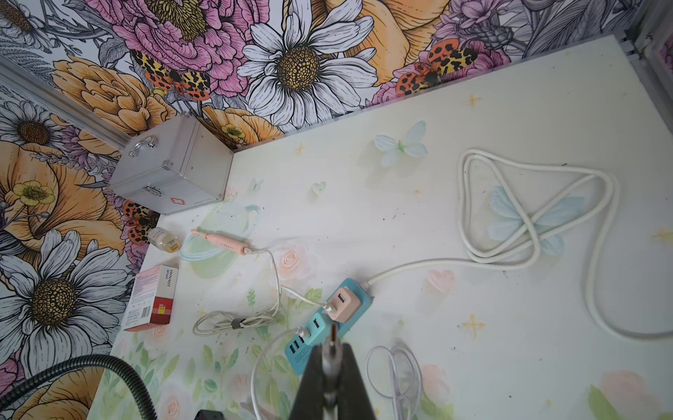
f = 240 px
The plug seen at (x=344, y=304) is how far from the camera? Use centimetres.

about 32.5 centimetres

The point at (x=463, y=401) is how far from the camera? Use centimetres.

about 29.5 centimetres

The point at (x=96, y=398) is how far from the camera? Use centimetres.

about 57.1 centimetres

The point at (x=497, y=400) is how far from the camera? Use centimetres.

about 28.2 centimetres

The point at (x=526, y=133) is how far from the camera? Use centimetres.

about 38.0 centimetres

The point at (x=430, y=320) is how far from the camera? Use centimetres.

about 34.1 centimetres

